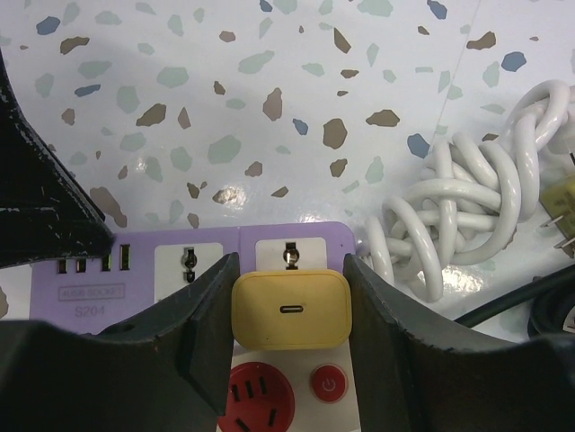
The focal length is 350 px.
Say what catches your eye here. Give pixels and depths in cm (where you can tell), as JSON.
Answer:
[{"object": "purple power strip", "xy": [145, 263], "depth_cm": 17.0}, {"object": "yellow plug", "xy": [292, 317], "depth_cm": 12.4}, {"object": "coiled white cable", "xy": [449, 217]}]

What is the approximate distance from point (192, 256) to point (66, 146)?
0.12m

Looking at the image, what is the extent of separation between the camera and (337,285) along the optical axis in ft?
0.41

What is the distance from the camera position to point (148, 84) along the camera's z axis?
0.713 feet

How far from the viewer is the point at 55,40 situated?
22.4 cm

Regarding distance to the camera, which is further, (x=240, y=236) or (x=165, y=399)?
(x=240, y=236)

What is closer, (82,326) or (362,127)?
(82,326)

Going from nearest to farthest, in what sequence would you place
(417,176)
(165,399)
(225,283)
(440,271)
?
1. (165,399)
2. (225,283)
3. (440,271)
4. (417,176)

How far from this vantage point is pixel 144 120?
214 millimetres

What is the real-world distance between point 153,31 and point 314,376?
0.23m

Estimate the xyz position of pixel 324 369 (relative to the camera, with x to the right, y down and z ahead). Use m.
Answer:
(0.015, 0.075, 0.179)

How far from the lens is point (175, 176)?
0.21 m

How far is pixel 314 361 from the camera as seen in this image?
0.18m

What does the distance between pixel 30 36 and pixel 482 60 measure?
286mm

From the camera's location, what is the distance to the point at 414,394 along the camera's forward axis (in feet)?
0.20

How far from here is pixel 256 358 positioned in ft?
0.55

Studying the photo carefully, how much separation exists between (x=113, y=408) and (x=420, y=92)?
8.58 inches

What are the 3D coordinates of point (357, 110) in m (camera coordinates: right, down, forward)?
(0.037, -0.067, 0.212)
